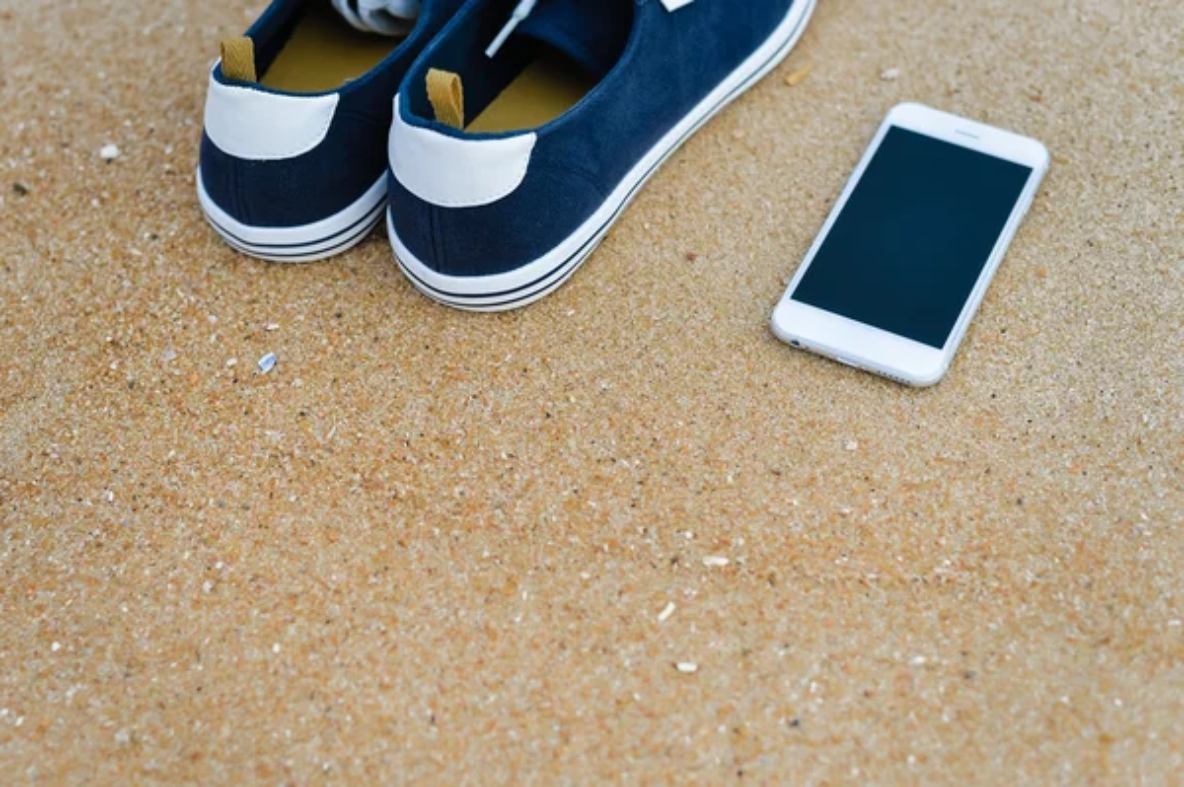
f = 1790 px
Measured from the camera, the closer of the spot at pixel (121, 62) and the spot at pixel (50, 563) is the spot at pixel (50, 563).
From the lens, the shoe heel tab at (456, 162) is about 0.684m away.
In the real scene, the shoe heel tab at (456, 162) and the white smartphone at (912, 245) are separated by 0.189m, point to point.
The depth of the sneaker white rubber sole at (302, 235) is 0.740m.
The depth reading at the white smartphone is 0.728m.
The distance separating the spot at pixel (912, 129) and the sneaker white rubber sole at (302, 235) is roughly 0.263m.
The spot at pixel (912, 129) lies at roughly 0.768m from the camera.
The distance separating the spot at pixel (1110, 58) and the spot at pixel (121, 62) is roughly 0.451m.
